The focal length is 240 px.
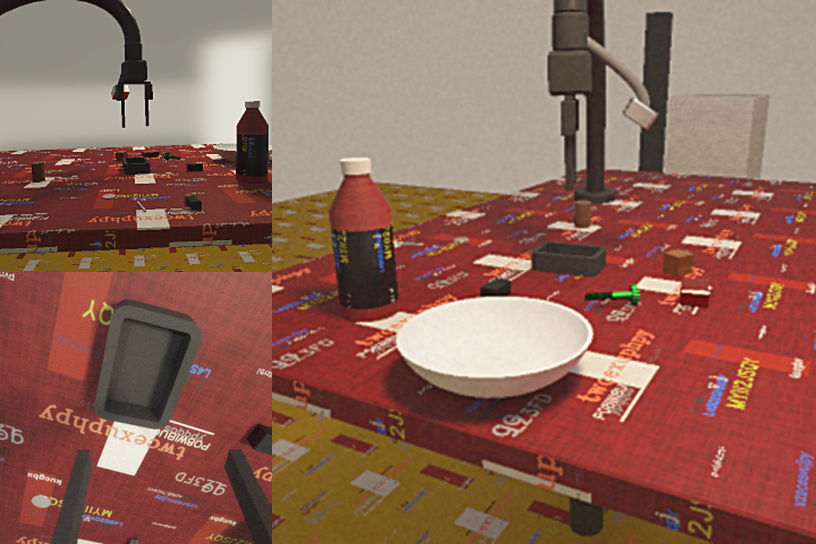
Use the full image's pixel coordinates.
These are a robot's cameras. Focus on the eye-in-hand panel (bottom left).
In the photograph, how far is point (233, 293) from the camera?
0.581 ft

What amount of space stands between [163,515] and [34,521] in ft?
0.574

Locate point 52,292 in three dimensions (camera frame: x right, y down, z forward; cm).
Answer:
(-6.1, -8.4, 17.5)

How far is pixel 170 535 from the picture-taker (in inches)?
13.59

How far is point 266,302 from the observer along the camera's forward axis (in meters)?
0.180

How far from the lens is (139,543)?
14.06 inches

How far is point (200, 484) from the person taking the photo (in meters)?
0.287

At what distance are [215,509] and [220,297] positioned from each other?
0.834ft

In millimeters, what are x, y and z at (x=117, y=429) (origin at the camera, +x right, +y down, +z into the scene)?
(-19, 21, 243)

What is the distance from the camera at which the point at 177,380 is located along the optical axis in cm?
18.6

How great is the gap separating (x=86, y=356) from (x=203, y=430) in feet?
0.440

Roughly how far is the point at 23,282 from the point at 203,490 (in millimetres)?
277

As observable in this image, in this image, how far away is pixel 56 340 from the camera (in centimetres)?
19.4

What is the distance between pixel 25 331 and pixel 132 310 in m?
0.090

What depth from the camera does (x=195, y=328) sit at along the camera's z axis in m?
0.165

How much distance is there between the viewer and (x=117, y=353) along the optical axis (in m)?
0.197

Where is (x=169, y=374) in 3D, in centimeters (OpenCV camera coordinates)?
(2.8, -2.9, 20.8)

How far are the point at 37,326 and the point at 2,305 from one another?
0.028m

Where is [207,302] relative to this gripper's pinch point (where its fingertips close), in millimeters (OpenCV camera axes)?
(43, -100, 70)
